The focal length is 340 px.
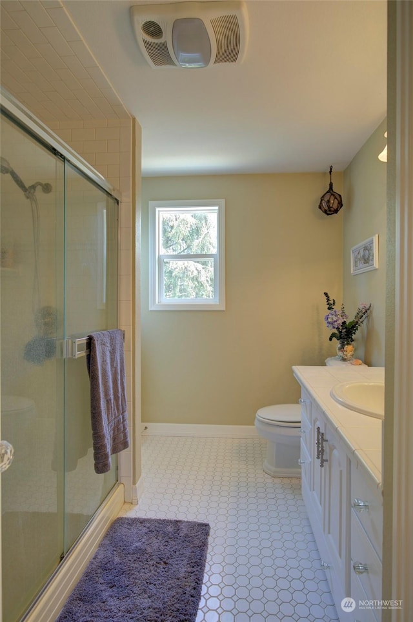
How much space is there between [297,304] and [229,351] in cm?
74

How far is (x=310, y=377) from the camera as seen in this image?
186 cm

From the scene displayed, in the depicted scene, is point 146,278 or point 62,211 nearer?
point 62,211

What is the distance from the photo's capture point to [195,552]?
1.68 meters

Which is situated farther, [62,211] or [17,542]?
[62,211]

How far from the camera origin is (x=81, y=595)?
1421 mm

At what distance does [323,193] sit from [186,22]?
2016 millimetres

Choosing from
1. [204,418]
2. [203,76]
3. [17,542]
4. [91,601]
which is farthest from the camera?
[204,418]

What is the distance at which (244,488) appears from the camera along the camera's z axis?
228cm

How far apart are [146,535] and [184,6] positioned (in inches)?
94.8

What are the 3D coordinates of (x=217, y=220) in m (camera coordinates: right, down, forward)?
(0.10, -0.83, 3.18)

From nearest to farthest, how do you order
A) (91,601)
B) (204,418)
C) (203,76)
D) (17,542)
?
1. (17,542)
2. (91,601)
3. (203,76)
4. (204,418)

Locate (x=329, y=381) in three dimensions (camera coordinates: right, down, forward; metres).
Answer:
(0.63, 0.36, 1.76)

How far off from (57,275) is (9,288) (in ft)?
1.04

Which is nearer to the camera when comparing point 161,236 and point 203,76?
point 203,76

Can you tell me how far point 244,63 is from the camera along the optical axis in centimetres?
165

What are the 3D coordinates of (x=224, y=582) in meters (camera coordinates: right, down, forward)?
(0.08, 1.19, 1.51)

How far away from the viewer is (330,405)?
1.35m

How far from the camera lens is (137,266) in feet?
7.20

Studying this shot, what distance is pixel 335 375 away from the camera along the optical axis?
189 cm

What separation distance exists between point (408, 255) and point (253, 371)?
261cm

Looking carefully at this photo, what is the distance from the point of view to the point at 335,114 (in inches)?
82.2

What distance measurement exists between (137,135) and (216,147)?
662mm
